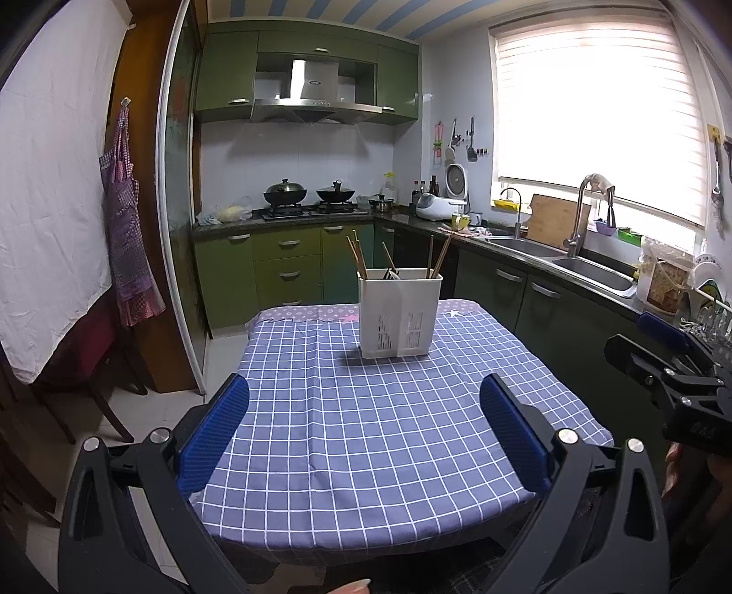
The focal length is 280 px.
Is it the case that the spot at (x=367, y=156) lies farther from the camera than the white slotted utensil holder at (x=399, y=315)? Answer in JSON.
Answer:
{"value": true}
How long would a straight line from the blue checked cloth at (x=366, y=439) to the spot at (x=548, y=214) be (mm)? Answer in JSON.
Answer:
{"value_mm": 1515}
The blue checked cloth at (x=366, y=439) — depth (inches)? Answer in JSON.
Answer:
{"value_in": 13.6}
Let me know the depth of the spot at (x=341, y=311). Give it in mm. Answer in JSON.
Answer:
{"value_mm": 709}
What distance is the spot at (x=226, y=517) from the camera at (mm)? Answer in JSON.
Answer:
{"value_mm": 214}
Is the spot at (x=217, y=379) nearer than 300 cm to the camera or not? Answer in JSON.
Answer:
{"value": true}
